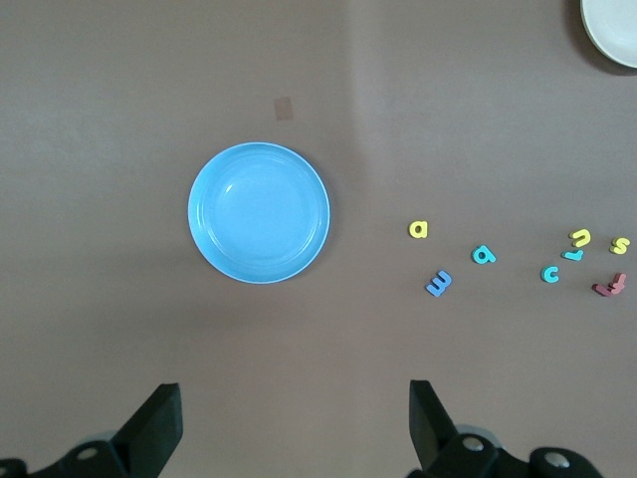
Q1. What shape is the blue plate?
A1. Round

Q2. Does the blue plate at column 259, row 212 lie beyond 9 inches of the camera? Format: JSON
A2. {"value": true}

Q3. What's the length of the vector from the blue plate at column 259, row 212 to the spot at column 25, row 126 in inches? A rough figure will do. Format: JSON
A3. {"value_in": 14}

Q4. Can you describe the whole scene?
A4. A blue plate sits on a plain grey-brown surface, with small colourful letter-shaped pieces scattered to its right. Part of a white dish shows in the top right corner. Two black gripper parts reach in from the bottom edge.

Q5. I want to know how far the spot at column 289, row 333 is from the camera. Give it in inches. A rough figure will do. Format: JSON
A5. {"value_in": 23}

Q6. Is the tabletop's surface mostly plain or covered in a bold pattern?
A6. Mostly plain

